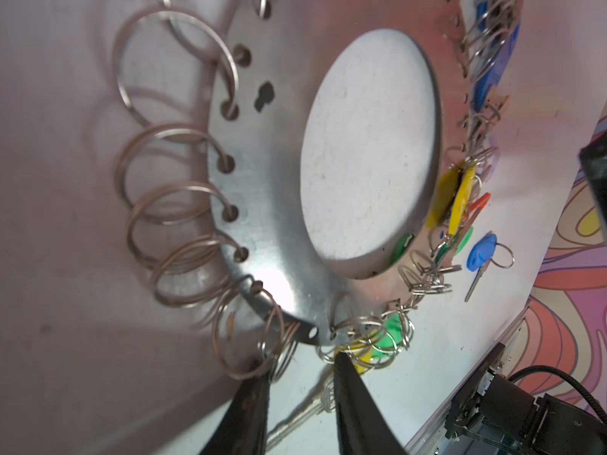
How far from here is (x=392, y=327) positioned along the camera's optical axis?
0.451 ft

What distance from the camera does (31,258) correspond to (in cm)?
4.8

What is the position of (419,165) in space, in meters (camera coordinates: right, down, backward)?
(0.056, -0.028, -0.123)

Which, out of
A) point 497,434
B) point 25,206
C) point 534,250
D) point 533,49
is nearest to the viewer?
point 25,206

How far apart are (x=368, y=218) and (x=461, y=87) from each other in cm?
7.5

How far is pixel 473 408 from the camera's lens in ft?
1.231

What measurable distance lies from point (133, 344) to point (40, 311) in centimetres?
2.1

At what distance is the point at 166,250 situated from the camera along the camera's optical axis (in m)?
0.063

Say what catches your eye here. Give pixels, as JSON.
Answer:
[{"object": "keyring", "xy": [227, 205]}, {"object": "split ring", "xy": [277, 331]}]

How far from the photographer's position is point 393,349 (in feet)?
0.462

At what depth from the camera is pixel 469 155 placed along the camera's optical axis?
0.479ft

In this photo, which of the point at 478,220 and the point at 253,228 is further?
the point at 478,220

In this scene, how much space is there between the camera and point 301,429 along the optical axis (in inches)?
5.05

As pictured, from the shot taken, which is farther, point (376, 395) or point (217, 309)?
point (376, 395)

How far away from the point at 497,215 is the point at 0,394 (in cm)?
29.9

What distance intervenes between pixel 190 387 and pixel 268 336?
2.8 cm

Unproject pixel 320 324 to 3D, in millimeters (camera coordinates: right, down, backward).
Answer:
(7, 36, -102)

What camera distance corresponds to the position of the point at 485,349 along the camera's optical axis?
1.295 feet
